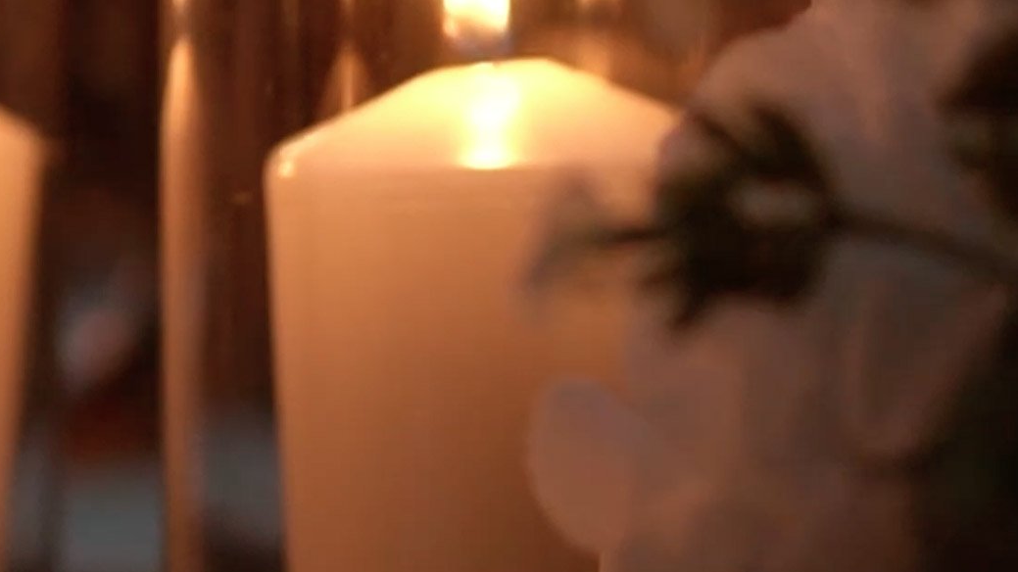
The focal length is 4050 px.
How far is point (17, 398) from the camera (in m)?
0.729
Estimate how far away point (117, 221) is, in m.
0.869
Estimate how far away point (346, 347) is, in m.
0.605
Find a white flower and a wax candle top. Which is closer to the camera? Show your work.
White flower: at (876, 310), depth ~ 51.5 cm
Wax candle top: at (485, 125), depth ~ 60.8 cm
Comparison: 51.5 < 60.8
Answer: white flower
